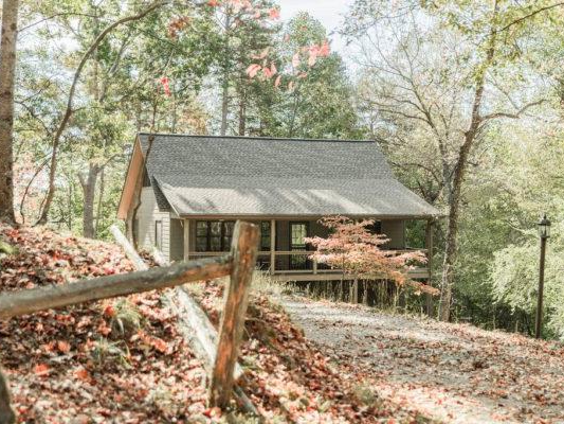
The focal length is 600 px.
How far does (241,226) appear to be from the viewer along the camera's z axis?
4.51 meters

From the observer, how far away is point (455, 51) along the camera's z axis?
1987 centimetres

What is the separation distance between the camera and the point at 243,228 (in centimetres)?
451

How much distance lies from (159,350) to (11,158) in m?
5.47

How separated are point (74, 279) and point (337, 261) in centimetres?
1292

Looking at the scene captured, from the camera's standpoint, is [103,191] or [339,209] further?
[103,191]

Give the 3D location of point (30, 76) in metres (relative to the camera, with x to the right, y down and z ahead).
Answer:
(-10.23, -5.48, 24.27)

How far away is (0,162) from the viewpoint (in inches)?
375

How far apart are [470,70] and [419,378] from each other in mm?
8736

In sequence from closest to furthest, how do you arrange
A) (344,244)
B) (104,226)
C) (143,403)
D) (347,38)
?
1. (143,403)
2. (347,38)
3. (344,244)
4. (104,226)

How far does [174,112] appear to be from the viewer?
32.2m

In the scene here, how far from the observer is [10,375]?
4.63 metres

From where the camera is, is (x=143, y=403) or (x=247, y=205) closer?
(x=143, y=403)

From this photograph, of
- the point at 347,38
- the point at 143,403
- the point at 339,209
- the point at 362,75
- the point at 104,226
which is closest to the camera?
the point at 143,403

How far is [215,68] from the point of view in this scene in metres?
37.0

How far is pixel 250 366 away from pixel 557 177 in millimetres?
22251

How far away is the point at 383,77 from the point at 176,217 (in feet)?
33.0

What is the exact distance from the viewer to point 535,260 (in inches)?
881

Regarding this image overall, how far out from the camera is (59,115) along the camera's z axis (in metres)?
22.5

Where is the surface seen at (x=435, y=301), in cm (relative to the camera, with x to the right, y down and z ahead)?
(822, 479, 3186)

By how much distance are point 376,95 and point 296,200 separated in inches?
217

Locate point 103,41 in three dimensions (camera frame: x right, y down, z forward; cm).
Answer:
(-759, -721, 2533)

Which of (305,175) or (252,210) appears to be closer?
(252,210)
